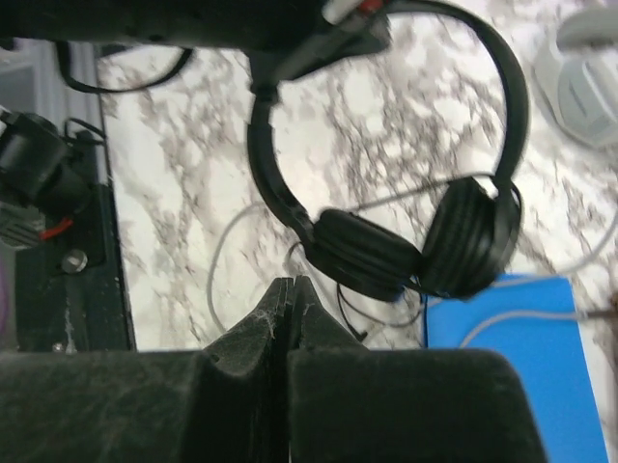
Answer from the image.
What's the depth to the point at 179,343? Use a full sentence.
The distance between the lens and the point at 179,343 is 42.1 cm.

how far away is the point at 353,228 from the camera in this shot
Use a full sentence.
Measured from the camera, the point at 353,228 is 22.7 cm away.

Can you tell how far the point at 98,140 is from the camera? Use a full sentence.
The camera's distance to the point at 98,140 comes out to 51.7 cm.

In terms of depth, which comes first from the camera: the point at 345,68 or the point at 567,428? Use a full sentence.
Out of the point at 345,68 and the point at 567,428, closest to the camera is the point at 567,428.

